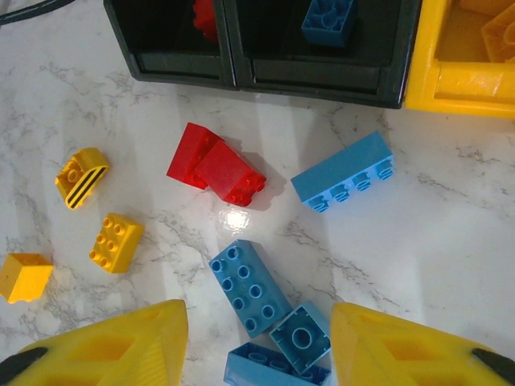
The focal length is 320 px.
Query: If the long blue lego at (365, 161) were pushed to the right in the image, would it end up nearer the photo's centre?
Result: no
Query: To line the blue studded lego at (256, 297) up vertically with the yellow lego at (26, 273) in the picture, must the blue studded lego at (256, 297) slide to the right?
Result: no
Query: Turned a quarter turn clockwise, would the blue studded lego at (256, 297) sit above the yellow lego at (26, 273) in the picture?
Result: no
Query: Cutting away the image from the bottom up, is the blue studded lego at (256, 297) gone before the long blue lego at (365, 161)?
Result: yes
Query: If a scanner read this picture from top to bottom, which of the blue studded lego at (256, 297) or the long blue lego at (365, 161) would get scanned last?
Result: the blue studded lego
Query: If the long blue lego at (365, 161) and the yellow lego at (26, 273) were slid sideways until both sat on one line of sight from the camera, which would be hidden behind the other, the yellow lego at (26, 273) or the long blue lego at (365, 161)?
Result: the yellow lego
